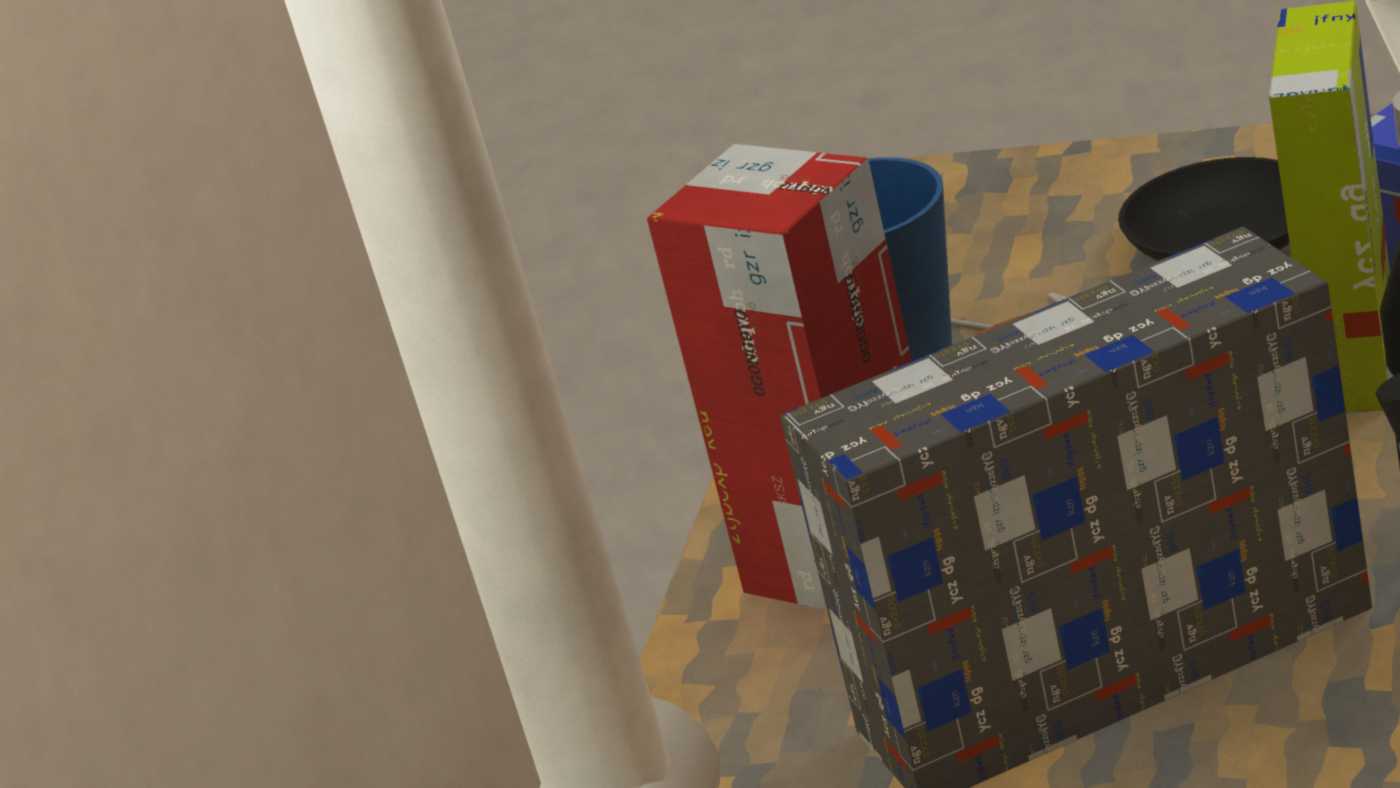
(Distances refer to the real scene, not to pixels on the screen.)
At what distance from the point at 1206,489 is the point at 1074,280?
0.374m

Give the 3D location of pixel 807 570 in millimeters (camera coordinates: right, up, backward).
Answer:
(49, -80, -1388)

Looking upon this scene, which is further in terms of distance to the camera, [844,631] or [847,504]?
[844,631]

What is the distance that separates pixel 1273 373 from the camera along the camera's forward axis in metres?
1.236

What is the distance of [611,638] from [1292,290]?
357 millimetres

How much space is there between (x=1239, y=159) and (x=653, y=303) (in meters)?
1.971

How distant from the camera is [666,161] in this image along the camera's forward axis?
3.895 m

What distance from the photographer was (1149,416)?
1.221 metres

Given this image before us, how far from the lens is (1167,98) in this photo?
12.253 feet

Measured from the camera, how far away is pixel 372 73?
0.912 m

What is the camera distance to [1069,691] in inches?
49.66

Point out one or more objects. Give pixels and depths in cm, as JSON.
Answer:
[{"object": "box", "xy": [775, 329], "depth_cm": 131.7}]

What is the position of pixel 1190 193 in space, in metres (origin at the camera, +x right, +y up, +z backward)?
(0.261, 0.107, -1.635)

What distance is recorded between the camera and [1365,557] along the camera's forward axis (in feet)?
4.243

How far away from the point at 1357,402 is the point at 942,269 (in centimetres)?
21.4

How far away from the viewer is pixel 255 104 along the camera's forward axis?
168.9cm

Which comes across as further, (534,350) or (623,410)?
(623,410)

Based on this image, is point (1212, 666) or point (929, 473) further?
point (1212, 666)
